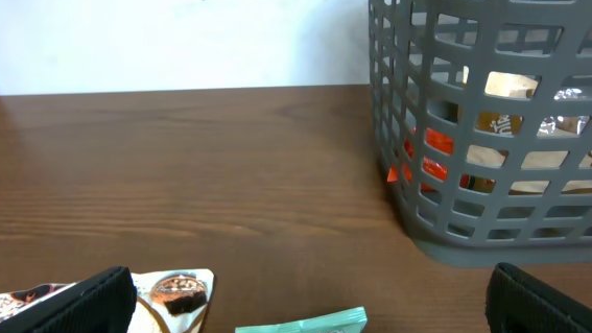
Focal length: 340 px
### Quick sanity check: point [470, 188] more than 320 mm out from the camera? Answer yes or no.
No

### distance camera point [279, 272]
281 mm

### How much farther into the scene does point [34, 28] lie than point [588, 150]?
357 mm

